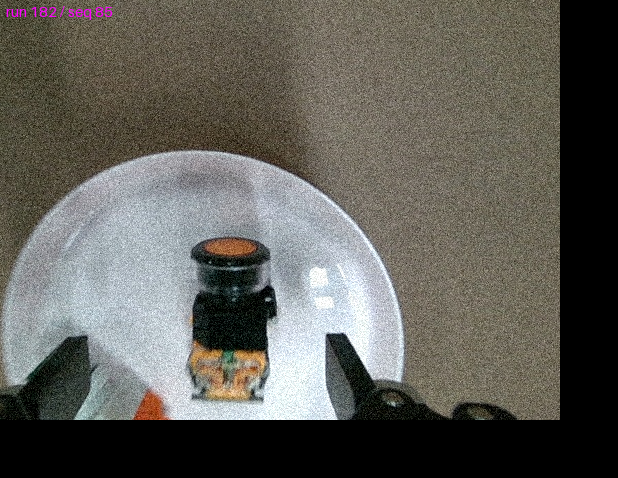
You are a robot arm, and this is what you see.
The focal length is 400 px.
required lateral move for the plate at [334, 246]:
Right
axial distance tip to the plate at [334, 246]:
0.023 m
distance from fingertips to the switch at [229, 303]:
0.018 m
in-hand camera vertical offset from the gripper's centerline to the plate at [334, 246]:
Up: 0.034 m
